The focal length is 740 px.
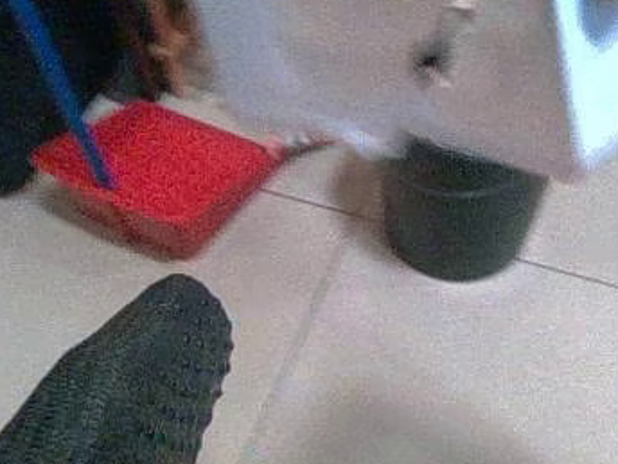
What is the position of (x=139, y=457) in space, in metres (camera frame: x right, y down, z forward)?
(-0.016, 0.022, 0.072)

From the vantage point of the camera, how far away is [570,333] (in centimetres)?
85.3

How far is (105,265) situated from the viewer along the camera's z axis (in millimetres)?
935

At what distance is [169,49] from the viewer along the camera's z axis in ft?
3.380

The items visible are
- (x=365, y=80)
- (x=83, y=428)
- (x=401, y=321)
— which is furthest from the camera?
(x=401, y=321)

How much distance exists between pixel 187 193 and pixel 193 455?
0.888m

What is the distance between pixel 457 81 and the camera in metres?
0.165

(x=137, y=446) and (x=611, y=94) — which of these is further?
(x=611, y=94)

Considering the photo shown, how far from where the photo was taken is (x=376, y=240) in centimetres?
95.1

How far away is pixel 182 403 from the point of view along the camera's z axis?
85 millimetres

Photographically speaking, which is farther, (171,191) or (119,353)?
(171,191)

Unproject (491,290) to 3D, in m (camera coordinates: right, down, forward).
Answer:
(0.229, 0.074, 0.895)

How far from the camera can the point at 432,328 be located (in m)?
0.870

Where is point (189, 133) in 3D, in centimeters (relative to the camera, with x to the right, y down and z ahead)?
(-16.2, -13.3, 103.0)

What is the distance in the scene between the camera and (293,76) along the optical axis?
218 mm

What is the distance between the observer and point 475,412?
800 mm

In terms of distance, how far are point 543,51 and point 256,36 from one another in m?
0.105

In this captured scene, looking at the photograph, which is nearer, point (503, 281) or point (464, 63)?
point (464, 63)

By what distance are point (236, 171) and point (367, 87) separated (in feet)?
2.633

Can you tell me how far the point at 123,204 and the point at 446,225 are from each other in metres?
0.375

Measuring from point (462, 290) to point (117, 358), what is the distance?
851 millimetres

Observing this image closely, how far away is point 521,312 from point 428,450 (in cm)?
21.6

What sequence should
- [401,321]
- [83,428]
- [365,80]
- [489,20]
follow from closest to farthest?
[83,428]
[489,20]
[365,80]
[401,321]
